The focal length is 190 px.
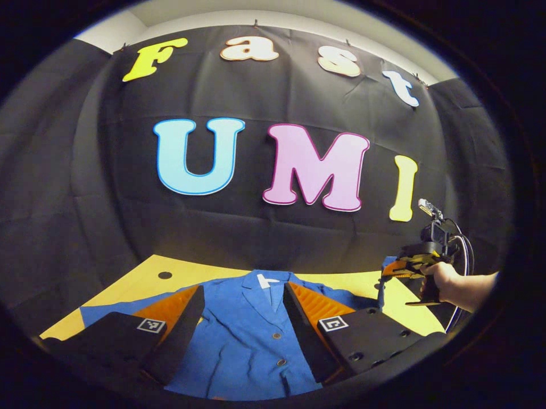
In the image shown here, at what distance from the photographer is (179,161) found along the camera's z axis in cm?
53.2

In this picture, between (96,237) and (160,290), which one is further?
(96,237)

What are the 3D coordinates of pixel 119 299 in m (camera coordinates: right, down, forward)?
(-0.410, 0.306, 0.300)

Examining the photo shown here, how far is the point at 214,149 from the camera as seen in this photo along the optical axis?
529 mm

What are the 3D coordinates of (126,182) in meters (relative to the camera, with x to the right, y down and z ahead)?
(-0.576, -0.107, 0.549)

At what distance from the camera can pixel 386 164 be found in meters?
0.546

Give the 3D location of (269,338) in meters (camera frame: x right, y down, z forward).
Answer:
(0.011, 0.335, 0.301)

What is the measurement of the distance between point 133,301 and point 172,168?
0.498 meters

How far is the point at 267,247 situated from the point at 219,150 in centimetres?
41.0

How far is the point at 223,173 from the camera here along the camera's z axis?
0.550 m

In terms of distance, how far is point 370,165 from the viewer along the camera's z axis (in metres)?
0.548

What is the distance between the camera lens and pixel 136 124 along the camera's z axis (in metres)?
0.482

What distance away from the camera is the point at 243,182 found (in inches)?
22.18

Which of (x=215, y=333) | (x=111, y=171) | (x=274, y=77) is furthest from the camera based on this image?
(x=111, y=171)

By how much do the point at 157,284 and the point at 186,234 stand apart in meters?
0.245

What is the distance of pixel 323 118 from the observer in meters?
0.510

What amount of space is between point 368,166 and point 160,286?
80.3 centimetres

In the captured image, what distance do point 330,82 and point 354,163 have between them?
33.3 centimetres

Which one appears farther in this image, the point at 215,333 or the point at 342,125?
the point at 342,125

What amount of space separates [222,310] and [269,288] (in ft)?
0.539

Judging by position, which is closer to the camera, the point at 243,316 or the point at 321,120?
the point at 243,316

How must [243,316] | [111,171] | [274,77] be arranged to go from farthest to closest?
[111,171]
[274,77]
[243,316]

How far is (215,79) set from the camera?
0.455 m
